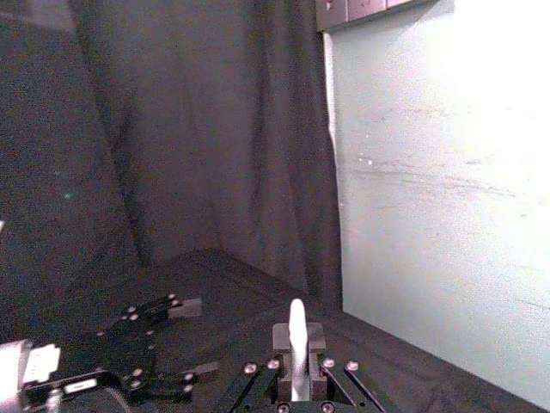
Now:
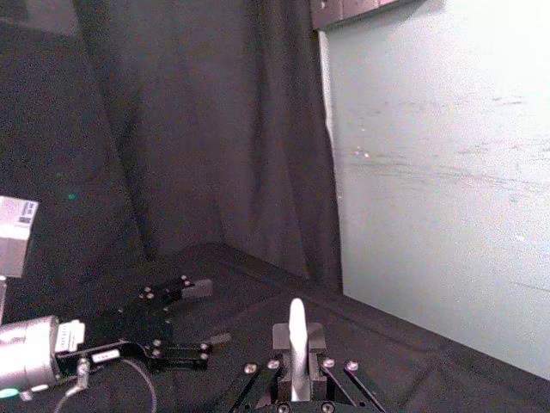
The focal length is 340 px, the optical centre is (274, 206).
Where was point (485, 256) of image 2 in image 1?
[491, 272]
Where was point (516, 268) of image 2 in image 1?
[524, 285]
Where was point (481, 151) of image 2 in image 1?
[490, 163]
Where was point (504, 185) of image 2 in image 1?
[514, 198]
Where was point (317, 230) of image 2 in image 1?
[317, 238]
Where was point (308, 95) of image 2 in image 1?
[311, 99]
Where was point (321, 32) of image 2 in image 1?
[326, 34]
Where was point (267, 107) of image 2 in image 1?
[268, 111]
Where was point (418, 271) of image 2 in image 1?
[420, 284]
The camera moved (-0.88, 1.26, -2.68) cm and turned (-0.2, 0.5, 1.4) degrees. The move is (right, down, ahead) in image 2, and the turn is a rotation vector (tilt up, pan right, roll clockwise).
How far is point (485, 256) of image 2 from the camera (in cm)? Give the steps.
Match in image 1: (491, 272)
Lens distortion: small
Corrected for the turn = (491, 272) rotated by (0.2, -0.5, -1.4) degrees = (488, 265)
Parallax in y = 265 - 256 = 9 px, too small to triangulate
Depth by eye ≈ 66.1 cm
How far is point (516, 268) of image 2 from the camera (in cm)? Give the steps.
Match in image 1: (524, 285)
Lens distortion: small
Corrected for the turn = (524, 285) rotated by (0.2, -0.5, -1.4) degrees = (521, 277)
Parallax in y = 277 - 268 = 9 px, too small to triangulate
Depth by eye ≈ 62.5 cm
